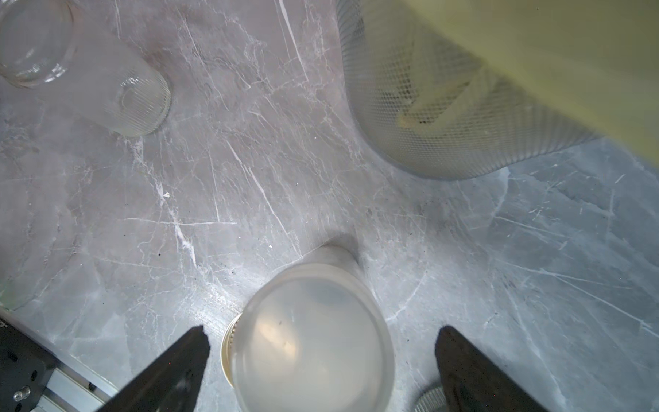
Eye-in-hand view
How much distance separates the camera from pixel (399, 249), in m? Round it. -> Close to 0.26 meters.
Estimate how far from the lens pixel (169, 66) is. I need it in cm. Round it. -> 30 centimeters, roughly.
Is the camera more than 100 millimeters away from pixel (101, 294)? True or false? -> True.
